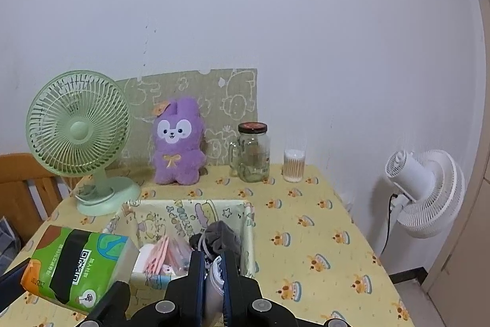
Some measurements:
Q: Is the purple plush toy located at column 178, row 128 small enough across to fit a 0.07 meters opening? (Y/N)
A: N
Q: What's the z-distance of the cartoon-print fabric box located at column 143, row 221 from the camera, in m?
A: 0.380
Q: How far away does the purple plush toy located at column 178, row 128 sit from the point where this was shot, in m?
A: 0.588
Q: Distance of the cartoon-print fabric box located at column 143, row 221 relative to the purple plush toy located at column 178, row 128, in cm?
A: 29.6
